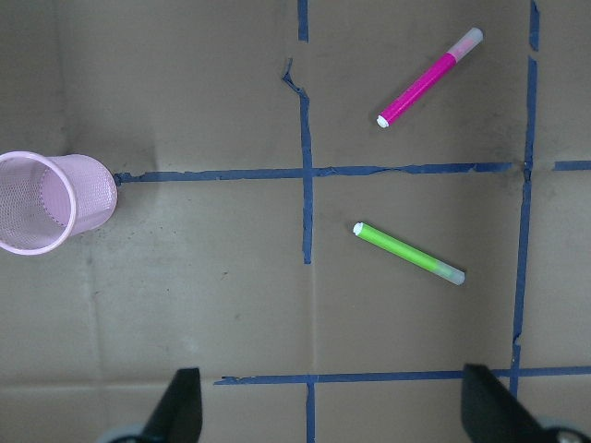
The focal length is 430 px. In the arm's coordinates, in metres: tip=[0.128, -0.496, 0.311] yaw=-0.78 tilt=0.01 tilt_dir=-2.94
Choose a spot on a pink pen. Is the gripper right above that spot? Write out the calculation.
Pink pen: at (468, 41)
Spot straight below the gripper: (310, 246)
Offset right in the image ≈ 0.162 m
Offset up in the image ≈ 0.208 m
Image right, in the arm's axes = (cos(yaw), sin(yaw)) = (cos(-0.78), sin(-0.78)) = (0.711, -0.703)
Image up, in the arm's axes = (-sin(yaw), cos(yaw)) = (0.703, 0.711)
Move = offset right * image right + offset up * image up = 0.162 * (0.711, -0.703) + 0.208 * (0.703, 0.711) = (0.261, 0.034) m
Goal = tip + move = (0.128, -0.496) + (0.261, 0.034) = (0.389, -0.462) m
Distance to move = sqrt(0.261^2 + 0.034^2) = 0.263 m
Lined up (within 0.02 m)? 0.263 >= 0.02, so no
